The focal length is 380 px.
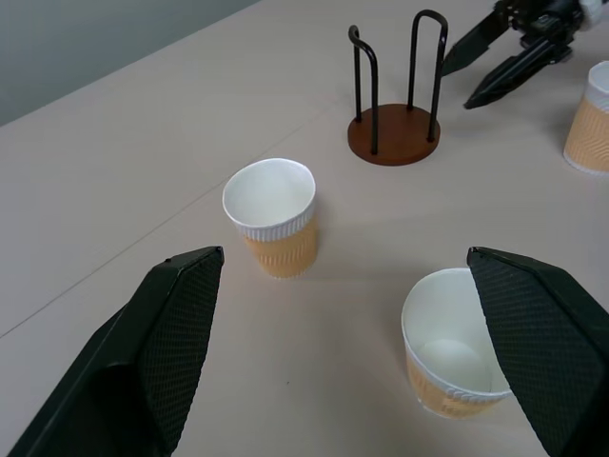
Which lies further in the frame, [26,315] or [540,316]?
[26,315]

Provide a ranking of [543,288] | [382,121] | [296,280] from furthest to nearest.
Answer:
[382,121]
[296,280]
[543,288]

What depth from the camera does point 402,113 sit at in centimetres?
44.3

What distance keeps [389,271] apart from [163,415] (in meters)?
0.27

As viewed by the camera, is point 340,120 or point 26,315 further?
point 340,120

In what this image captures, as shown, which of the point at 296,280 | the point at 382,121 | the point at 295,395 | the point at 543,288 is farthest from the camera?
the point at 382,121

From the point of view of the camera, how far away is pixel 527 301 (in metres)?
0.08

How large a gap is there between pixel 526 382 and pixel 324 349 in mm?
217

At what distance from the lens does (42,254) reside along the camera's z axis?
0.40 meters

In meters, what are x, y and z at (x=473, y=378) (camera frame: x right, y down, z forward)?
(0.113, 0.099, 0.248)

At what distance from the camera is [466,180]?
367 mm

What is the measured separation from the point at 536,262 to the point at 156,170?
17.80 inches

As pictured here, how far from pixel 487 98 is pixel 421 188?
105 millimetres

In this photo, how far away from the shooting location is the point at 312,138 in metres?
0.45

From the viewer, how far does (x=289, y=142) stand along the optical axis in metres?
0.45

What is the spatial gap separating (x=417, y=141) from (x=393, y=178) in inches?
2.27

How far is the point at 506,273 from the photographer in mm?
85

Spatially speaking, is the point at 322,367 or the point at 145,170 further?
the point at 145,170

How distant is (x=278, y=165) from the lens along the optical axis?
0.30 metres

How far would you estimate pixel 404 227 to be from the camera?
1.134 ft

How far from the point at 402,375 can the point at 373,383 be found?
2.1cm

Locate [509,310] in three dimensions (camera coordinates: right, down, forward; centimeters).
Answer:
(4.6, 1.8, 8.4)

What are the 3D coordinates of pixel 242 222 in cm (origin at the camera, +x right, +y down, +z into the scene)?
(-4.9, -0.6, 29.4)
